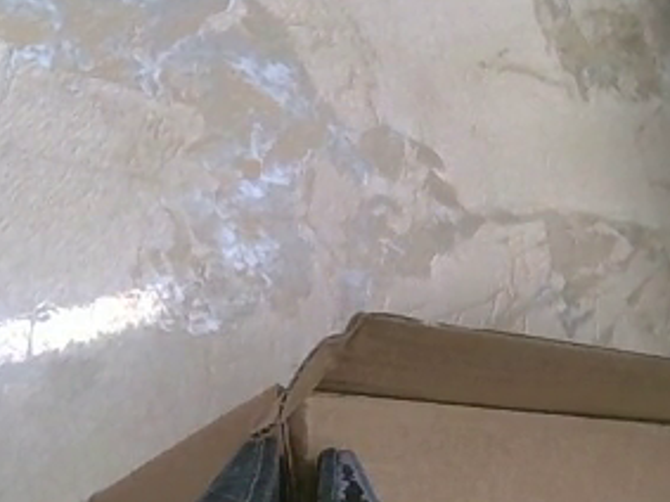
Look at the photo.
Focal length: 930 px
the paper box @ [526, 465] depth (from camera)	17.2 cm
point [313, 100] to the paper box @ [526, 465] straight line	14.8 cm
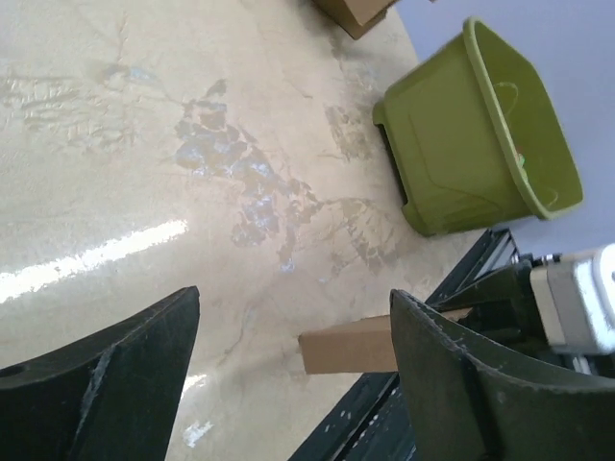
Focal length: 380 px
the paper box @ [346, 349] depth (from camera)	22.6 cm
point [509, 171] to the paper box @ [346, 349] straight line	31.1 cm
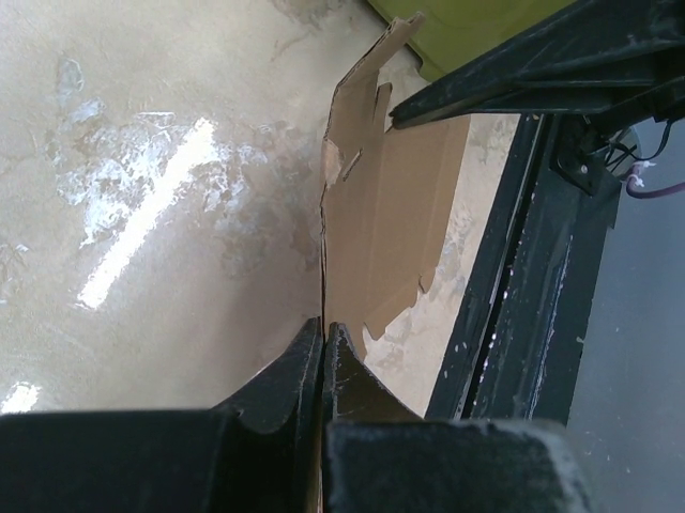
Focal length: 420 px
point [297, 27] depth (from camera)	33.2 cm
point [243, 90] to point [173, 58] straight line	4.9 cm
